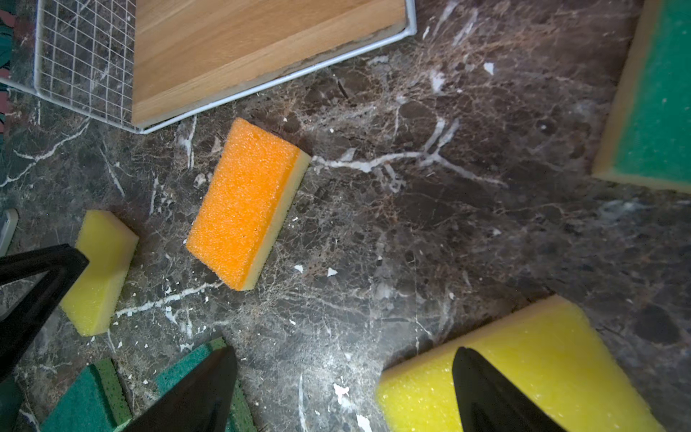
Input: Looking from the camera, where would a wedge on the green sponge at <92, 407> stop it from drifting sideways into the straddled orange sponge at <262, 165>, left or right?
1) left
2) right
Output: 2)
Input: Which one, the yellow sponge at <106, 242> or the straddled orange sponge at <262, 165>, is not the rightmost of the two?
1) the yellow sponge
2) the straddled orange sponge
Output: 1)
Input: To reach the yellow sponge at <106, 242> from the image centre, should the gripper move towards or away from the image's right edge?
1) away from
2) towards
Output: 1)
